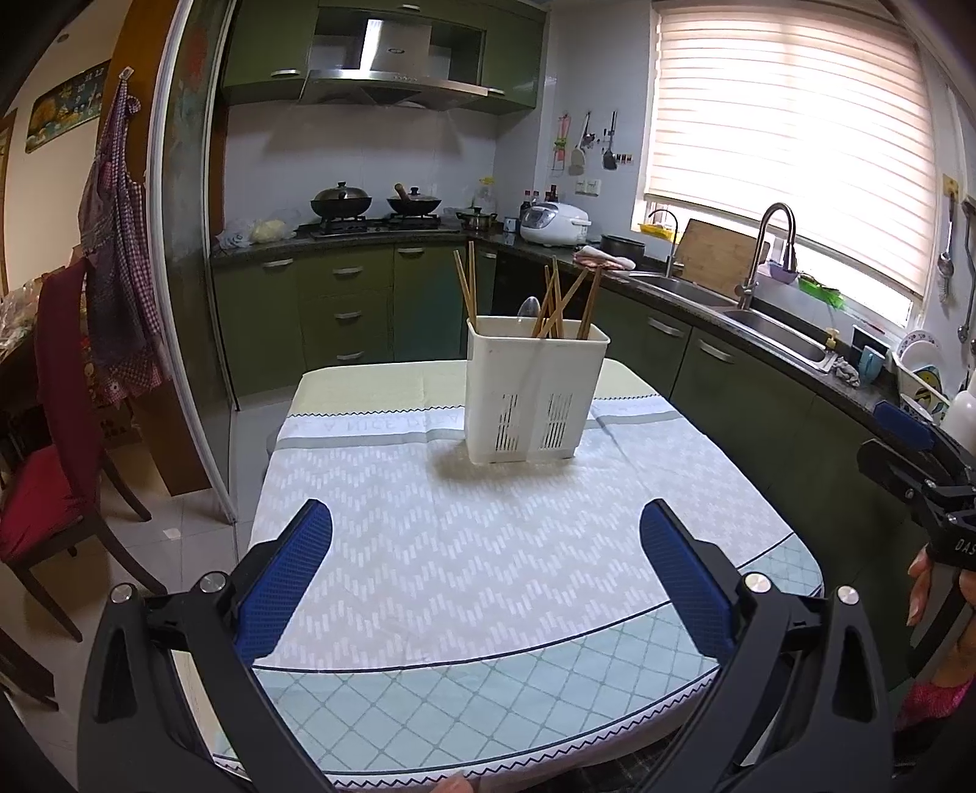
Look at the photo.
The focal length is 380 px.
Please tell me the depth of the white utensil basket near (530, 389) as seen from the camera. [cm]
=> 38.6 centimetres.
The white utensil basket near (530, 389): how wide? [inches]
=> 5.5 inches.
